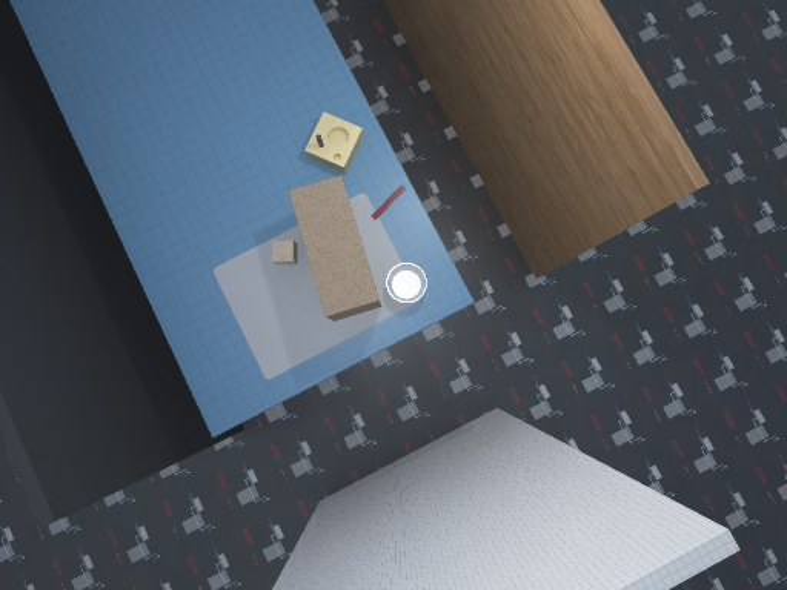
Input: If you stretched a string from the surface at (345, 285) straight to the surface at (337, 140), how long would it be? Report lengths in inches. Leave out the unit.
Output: 13.1
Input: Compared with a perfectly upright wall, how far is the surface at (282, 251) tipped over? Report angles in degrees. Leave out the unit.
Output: 90
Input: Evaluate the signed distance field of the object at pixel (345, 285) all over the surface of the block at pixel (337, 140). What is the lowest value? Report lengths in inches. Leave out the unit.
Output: 1.9
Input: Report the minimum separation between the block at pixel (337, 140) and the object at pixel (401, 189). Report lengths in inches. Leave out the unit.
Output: 3.9
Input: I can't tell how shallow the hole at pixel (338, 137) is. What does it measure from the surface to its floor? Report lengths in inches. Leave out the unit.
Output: 0.6
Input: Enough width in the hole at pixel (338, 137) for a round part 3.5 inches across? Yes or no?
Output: no
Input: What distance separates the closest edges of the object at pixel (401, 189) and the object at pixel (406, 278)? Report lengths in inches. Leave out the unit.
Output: 4.4
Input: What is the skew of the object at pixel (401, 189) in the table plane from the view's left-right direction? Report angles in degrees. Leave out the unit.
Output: 47
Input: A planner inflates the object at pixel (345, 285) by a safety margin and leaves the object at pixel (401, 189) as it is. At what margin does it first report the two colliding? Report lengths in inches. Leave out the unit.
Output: 1.3
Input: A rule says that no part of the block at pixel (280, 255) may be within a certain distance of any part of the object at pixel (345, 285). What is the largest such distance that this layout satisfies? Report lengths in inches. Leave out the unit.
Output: 1.1
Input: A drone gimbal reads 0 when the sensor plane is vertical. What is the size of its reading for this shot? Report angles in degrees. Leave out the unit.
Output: 84
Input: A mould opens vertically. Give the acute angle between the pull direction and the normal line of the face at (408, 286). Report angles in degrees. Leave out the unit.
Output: 1
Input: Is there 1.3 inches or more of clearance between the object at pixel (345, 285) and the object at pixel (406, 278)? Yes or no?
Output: no
